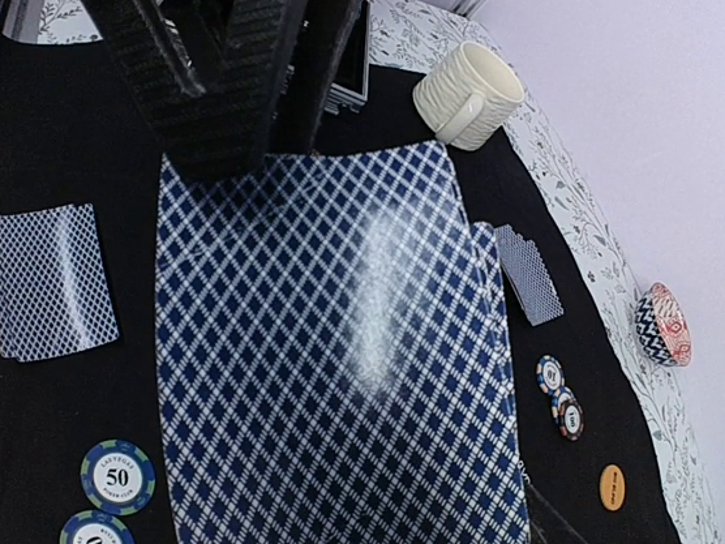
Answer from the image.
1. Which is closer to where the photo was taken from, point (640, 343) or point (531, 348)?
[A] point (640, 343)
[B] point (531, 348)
B
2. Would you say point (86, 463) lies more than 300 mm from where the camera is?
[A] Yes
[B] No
B
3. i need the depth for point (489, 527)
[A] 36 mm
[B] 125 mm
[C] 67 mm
C
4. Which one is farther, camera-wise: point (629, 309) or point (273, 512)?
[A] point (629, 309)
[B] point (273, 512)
A
